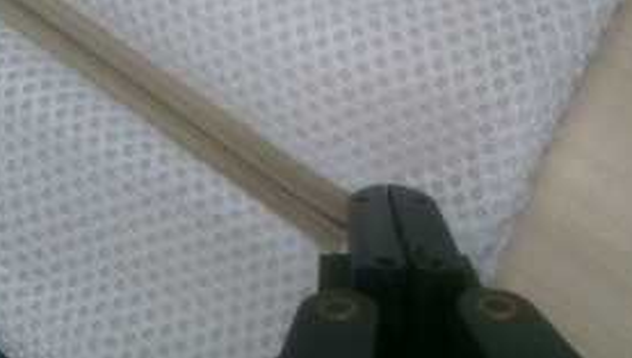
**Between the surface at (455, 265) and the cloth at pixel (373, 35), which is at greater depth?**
cloth at pixel (373, 35)

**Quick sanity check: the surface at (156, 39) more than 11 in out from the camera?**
No.

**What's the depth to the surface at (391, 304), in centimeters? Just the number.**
6.8

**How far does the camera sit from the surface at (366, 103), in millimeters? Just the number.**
101

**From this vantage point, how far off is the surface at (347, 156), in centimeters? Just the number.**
10.1

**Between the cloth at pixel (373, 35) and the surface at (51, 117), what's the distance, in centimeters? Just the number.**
7.4

